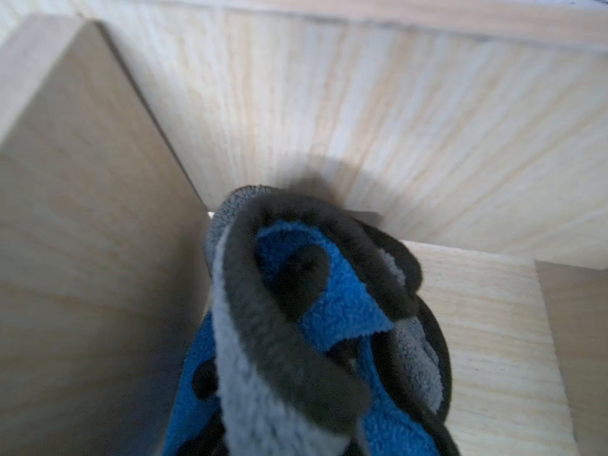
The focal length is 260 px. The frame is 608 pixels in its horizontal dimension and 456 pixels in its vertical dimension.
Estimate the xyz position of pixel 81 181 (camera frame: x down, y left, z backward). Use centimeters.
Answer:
(-0.9, 4.6, -5.1)

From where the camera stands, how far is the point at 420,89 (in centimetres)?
5.4

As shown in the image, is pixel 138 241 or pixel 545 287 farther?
pixel 545 287

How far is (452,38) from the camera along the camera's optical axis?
0.046 meters

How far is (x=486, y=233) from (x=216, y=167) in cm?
10.4

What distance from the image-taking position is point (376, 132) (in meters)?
0.065

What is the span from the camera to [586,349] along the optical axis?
12.4 cm

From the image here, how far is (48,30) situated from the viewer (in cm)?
4.7

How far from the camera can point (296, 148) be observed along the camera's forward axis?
2.90 inches

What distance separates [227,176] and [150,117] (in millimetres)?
29

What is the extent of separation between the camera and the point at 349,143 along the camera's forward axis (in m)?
0.070

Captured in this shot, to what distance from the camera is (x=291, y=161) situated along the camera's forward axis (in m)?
0.079

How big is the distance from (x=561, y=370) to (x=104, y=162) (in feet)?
0.669

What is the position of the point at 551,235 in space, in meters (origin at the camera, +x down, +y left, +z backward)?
(0.002, -0.091, -0.098)

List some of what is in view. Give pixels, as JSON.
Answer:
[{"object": "bunched grey-and-blue cloth", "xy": [293, 316]}]

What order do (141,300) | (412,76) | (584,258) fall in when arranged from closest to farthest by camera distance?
(412,76) < (141,300) < (584,258)

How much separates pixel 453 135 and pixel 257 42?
0.049m
